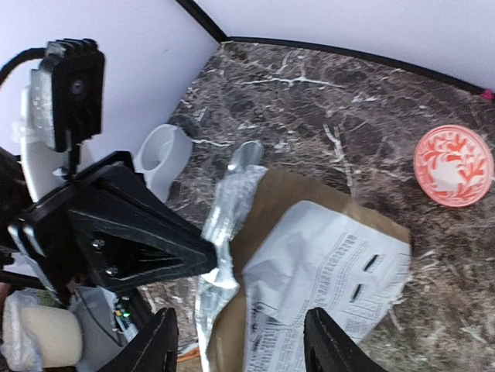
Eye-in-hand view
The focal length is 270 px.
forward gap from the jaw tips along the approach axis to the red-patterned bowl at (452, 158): 9 inches.
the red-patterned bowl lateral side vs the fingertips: Right.
